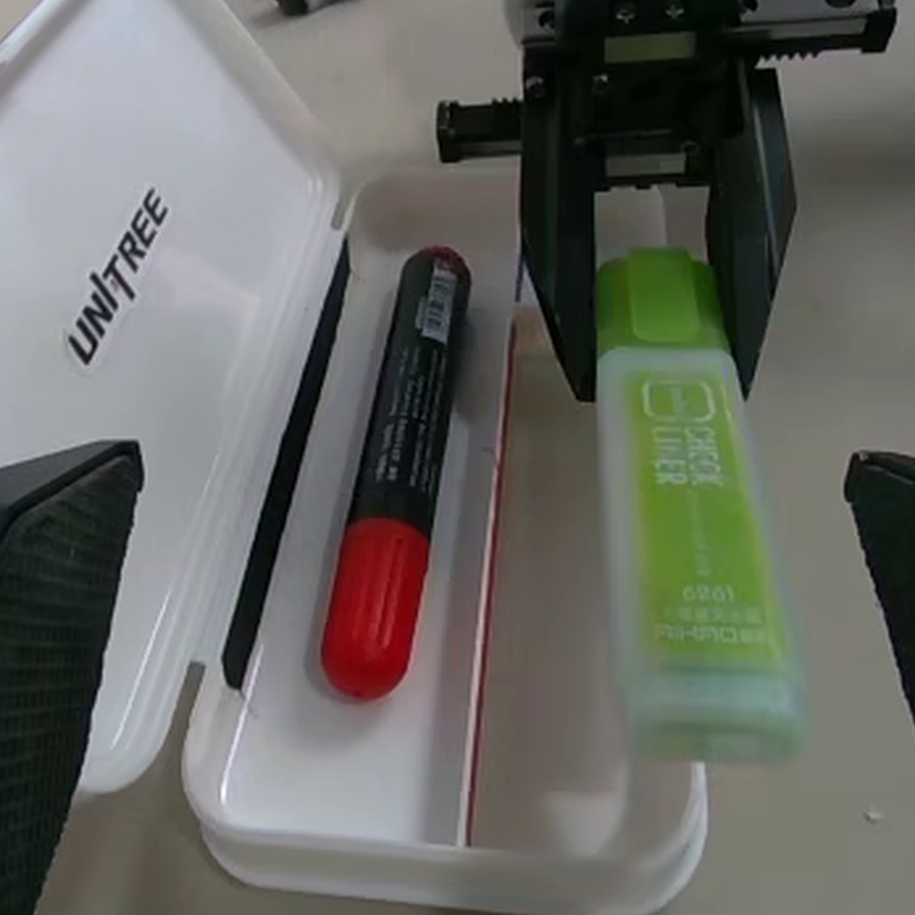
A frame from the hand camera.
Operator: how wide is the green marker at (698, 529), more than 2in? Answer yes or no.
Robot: no
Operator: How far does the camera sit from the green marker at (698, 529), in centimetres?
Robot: approx. 15.3cm
